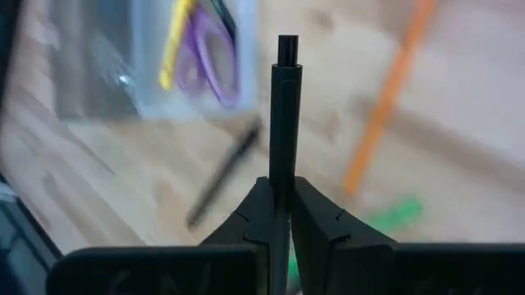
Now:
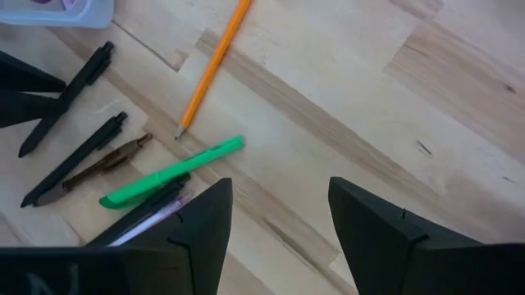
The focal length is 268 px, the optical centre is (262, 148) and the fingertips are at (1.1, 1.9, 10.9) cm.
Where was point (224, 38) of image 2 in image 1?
[381, 99]
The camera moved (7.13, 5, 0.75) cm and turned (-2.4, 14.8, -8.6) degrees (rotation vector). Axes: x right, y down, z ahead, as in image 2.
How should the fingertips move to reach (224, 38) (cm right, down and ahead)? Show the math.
In image 1: (381, 99)
Lens distortion: small
Without the rotation = (381, 99) rotated by (2.4, -14.8, 8.6) degrees = (312, 104)
Parallax in x = 312 - 224 = 88 px
Pixels from centre = 312 - 262 = 50 px
Depth = (focal length · move right - pixels from centre · move ahead) / parallax = (268 · 7.13 - 50 · 0.75) / 88 = (1910.84 - 37.5) / 88 = 1873.34 / 88 = 21.3 cm
Right of the camera = (x - centre x) · depth / focal length = (224 - 262) · 21.3 / 268 = -3.0 cm
Down from the camera = (y - centre y) · depth / focal length = (38 - 148) · 21.3 / 268 = -8.7 cm
Offset = (right, down, depth) - fingertips = (-3.0, -8.7, 21.3) - (1.1, 1.9, 10.9) = (-4.1, -10.6, 10.4) cm
Would the fingertips close on that exact spot? no
